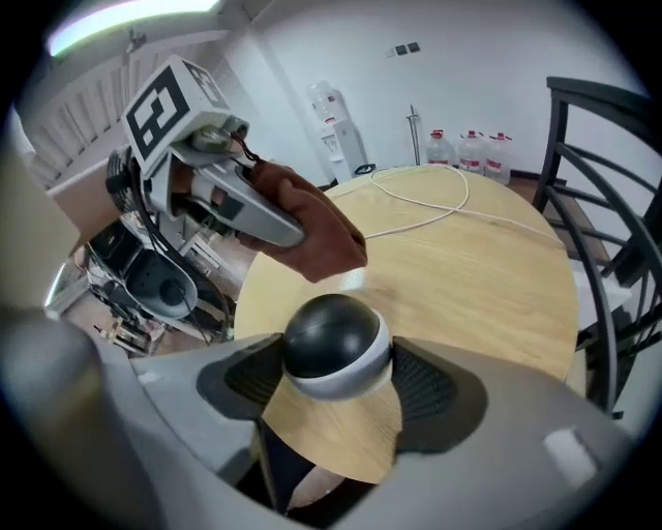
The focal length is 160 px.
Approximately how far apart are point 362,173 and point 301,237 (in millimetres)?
1671

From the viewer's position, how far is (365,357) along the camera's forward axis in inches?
2.82

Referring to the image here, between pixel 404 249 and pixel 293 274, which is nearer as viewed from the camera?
pixel 404 249

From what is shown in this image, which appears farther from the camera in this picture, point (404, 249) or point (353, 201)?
point (353, 201)

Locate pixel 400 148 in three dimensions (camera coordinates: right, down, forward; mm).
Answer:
(684, -1184, 1353)

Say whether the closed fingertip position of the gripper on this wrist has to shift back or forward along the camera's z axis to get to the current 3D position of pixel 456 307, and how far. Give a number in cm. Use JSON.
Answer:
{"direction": "forward", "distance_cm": 2.4}

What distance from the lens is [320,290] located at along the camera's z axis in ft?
0.699

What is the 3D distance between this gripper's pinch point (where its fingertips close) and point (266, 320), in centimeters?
15.2

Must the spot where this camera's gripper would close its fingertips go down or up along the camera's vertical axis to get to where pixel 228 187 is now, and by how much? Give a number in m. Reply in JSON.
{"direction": "up", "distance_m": 0.099}

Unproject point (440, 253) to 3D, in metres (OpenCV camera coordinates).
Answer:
(0.132, -0.011, 0.175)

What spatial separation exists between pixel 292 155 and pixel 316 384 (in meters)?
2.356

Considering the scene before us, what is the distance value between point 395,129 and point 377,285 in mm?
1784

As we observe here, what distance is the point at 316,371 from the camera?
2.78 inches

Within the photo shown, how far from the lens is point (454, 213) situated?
20.3 cm

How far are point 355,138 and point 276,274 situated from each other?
180.5cm

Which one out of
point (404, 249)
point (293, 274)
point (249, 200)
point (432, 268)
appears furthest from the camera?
point (293, 274)

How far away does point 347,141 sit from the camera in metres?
1.382

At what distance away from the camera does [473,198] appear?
0.206 metres

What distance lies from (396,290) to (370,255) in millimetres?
66

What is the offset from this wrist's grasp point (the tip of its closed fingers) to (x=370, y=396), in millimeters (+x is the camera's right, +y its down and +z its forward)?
(39, 68, 6)

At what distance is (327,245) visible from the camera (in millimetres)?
135

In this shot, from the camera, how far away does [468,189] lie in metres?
0.221

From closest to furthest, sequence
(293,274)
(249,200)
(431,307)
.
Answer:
(249,200)
(431,307)
(293,274)

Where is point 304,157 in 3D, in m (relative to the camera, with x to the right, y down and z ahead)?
(-0.395, -1.345, 1.784)

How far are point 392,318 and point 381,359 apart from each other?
8.4 centimetres

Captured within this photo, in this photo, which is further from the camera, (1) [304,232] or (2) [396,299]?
(2) [396,299]

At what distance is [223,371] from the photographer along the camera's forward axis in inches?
1.72
